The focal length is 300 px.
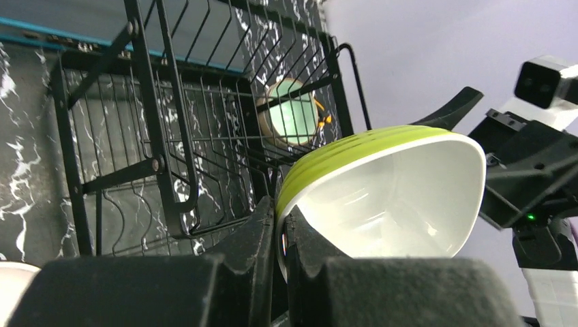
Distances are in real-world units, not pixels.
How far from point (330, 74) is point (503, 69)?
0.508 m

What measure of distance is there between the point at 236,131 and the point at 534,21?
2.192 ft

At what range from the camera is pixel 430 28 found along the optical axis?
74.8 cm

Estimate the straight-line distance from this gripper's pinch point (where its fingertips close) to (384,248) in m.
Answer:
0.078

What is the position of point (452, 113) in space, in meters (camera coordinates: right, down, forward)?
(0.189, -0.059, 0.326)

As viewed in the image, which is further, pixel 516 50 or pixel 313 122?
pixel 516 50

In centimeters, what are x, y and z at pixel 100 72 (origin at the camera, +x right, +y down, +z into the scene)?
(-15.6, -8.0, 24.9)

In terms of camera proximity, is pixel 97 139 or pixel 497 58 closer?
pixel 97 139

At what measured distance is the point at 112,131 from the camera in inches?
15.87

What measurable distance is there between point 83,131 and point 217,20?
295 mm

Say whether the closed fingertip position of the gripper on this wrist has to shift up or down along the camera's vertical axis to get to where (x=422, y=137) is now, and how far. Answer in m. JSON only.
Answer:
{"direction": "up", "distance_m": 0.029}

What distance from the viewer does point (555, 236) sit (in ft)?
1.114

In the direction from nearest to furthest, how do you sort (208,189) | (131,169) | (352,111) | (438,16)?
(131,169), (208,189), (438,16), (352,111)

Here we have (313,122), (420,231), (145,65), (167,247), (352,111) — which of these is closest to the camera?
(420,231)

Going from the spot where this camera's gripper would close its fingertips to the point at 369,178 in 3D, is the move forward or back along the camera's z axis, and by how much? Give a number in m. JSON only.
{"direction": "forward", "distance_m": 0.020}

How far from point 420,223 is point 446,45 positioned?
0.724 metres

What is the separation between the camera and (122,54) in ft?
1.286

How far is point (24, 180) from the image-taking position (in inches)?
12.82

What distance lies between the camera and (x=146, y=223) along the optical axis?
414 millimetres

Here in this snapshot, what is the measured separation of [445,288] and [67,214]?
42.3 centimetres

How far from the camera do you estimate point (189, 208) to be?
0.616ft

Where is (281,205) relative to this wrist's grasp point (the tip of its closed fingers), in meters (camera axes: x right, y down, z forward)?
(0.002, -0.002, -0.032)

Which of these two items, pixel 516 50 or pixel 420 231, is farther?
pixel 516 50

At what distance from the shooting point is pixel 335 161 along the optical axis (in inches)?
4.48

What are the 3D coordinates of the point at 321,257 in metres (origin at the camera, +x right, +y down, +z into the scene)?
(0.010, 0.023, 0.075)

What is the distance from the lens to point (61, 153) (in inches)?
13.99

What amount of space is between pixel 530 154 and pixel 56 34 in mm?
522
